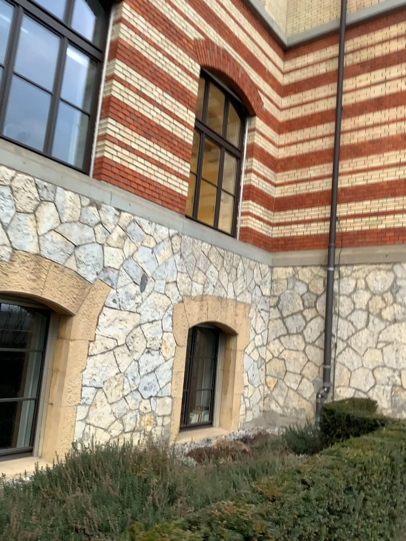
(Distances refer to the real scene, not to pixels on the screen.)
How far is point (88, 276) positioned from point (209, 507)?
3.49 m

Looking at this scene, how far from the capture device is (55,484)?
306 centimetres

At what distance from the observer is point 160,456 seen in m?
3.45

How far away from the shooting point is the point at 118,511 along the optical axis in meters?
2.66

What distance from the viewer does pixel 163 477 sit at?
10.3 ft

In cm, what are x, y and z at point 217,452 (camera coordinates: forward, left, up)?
(445, -16, -186)

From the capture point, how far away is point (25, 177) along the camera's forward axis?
4332mm

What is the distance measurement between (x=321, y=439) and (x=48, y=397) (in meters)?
2.96

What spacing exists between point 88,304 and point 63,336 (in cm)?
44

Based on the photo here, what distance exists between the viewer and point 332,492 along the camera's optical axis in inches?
89.9

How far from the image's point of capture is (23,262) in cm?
432

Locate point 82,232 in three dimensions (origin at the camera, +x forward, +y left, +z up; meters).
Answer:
(4.92, 1.32, 0.35)

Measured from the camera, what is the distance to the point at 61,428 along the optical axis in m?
4.73

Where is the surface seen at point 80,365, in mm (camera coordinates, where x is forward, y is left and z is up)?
(4859, 1323, -1097)

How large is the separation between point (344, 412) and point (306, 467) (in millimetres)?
2543

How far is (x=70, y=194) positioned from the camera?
15.7 feet
